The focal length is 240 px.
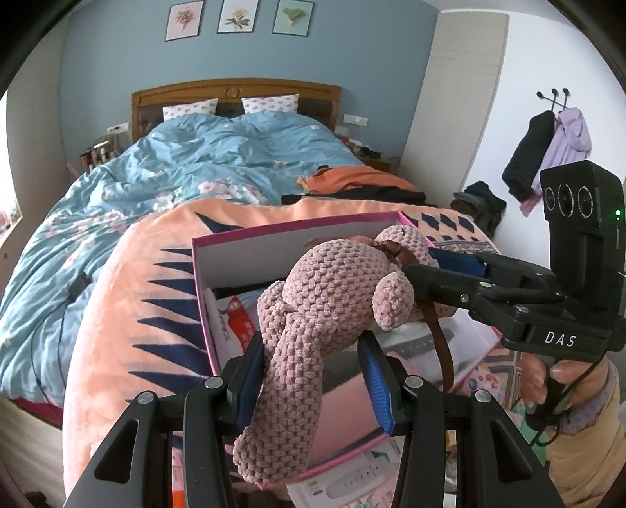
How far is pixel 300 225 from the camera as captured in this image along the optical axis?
0.954 ft

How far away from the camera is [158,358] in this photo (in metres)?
0.24

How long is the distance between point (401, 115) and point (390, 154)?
45.7 cm

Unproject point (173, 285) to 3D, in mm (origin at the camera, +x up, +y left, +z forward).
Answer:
(-14, 210, 317)

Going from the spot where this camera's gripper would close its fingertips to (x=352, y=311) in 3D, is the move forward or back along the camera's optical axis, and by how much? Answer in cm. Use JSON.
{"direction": "back", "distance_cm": 2.5}

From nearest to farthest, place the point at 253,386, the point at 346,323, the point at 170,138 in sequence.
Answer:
the point at 253,386 → the point at 346,323 → the point at 170,138

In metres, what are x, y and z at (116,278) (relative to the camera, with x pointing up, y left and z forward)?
(-0.003, 0.325, 0.299)

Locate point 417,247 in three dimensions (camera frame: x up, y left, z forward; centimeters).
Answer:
(1.7, -6.3, 13.7)

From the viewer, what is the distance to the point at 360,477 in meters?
0.17

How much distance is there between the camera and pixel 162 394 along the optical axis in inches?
8.22

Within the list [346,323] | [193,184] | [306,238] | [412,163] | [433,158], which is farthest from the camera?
[412,163]

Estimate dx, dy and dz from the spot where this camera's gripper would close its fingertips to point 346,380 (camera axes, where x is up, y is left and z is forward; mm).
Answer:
(-63, -31, 80)

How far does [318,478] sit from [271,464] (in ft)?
0.49

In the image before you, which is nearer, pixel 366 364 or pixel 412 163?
pixel 366 364

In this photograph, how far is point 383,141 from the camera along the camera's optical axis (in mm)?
2117

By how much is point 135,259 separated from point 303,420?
412 mm

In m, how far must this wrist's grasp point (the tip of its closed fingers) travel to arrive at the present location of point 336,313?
0.03

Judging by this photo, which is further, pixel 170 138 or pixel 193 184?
pixel 170 138

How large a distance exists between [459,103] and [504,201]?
952mm

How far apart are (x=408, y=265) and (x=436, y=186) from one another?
223.7cm

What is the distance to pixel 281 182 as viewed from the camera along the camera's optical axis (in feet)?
2.90

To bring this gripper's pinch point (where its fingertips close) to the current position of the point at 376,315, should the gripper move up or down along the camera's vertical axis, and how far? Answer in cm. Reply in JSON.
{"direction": "up", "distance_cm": 1.9}

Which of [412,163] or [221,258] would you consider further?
[412,163]

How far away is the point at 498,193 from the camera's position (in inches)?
51.65

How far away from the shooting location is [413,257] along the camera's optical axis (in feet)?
0.44

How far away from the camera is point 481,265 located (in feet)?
0.49

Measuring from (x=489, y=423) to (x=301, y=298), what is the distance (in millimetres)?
92
